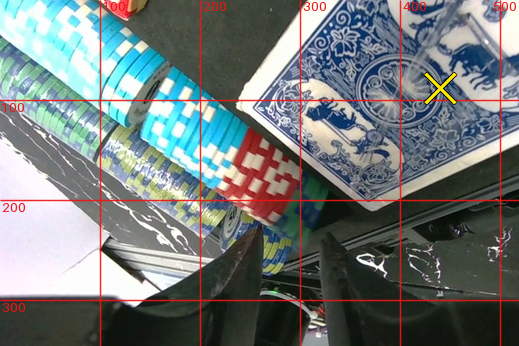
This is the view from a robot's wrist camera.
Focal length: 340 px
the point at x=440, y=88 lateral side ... Right
